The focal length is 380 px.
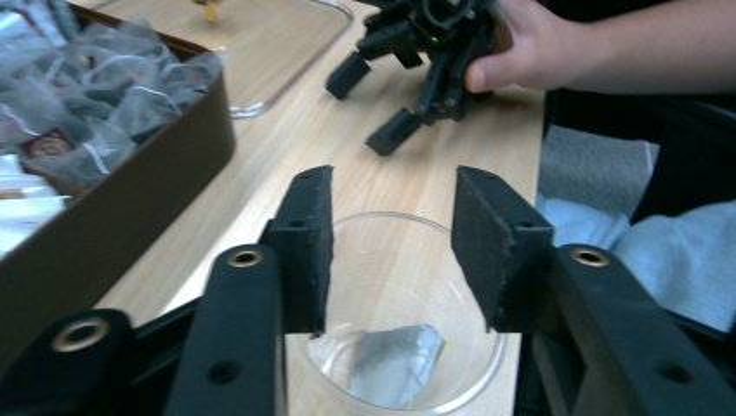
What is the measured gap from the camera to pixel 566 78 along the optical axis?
0.293 meters

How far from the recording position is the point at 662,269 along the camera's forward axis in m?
0.262

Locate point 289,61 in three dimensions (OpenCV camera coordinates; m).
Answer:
(-0.078, -0.145, 0.369)

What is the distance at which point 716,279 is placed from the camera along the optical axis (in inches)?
9.38

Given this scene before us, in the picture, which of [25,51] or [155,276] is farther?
[25,51]

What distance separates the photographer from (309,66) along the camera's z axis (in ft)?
1.206

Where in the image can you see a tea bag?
(391,364)

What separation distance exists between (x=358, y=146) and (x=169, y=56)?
0.145 m

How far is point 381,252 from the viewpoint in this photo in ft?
0.797

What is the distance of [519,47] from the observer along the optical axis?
26.7 cm

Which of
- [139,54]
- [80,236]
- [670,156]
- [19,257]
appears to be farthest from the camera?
[670,156]

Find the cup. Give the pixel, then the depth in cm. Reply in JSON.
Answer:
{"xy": [391, 260], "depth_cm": 24.0}

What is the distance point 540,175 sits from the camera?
3.985 feet

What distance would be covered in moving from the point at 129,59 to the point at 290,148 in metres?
0.117

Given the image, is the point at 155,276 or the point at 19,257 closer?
the point at 19,257

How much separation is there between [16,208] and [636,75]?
421 millimetres

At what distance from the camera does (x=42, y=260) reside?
16.2cm

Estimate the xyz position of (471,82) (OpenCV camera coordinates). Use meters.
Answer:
(0.071, -0.087, 0.259)

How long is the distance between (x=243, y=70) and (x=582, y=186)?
1174mm
